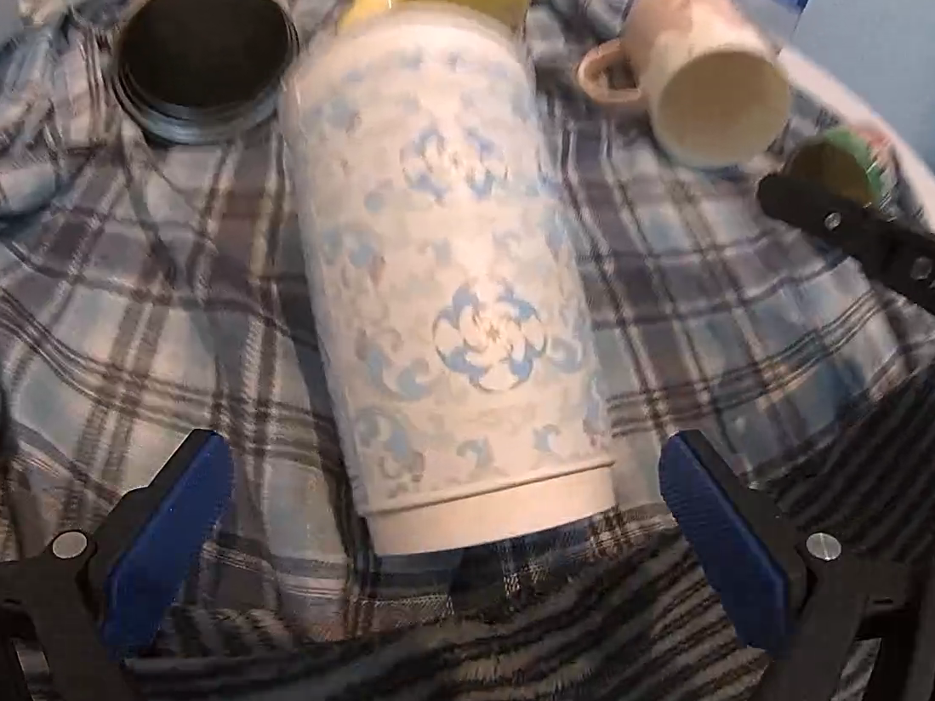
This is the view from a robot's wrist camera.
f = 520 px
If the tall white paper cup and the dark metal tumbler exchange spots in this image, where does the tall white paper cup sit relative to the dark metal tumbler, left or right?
left
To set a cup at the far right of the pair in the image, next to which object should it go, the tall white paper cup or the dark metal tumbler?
the tall white paper cup
